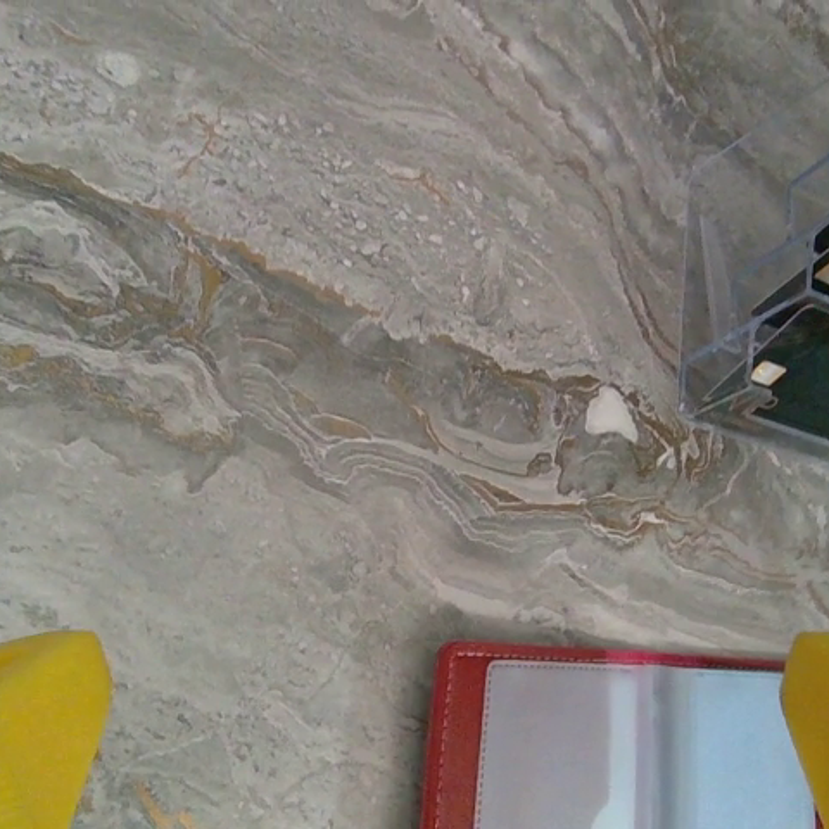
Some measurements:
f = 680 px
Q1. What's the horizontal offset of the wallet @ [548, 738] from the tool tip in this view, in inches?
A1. It comes to 1.2in right.

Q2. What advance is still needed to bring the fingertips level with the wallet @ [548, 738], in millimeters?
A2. 63mm from the fingertips.

